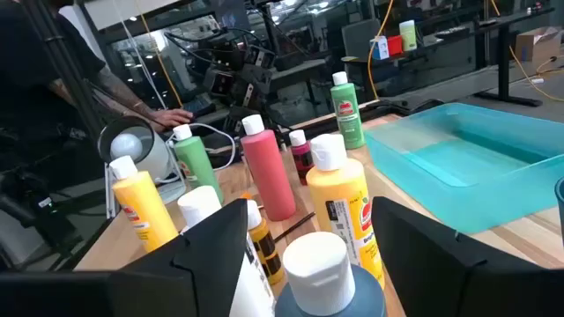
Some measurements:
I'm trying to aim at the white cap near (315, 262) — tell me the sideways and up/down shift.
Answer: right 0.2 centimeters, down 3.1 centimeters
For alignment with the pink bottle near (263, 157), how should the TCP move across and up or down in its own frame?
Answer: left 4.6 centimeters, down 8.4 centimeters
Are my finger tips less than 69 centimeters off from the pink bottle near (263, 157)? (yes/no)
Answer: yes
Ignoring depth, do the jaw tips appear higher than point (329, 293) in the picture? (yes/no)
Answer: yes
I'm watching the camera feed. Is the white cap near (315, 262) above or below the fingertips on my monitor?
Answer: below
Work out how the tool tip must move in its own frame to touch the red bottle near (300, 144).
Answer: right 1.1 centimeters, down 9.8 centimeters, forward 38.2 centimeters
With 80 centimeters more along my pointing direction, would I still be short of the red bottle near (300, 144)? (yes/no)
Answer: no
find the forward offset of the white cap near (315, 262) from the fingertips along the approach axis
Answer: around 0.5 centimeters
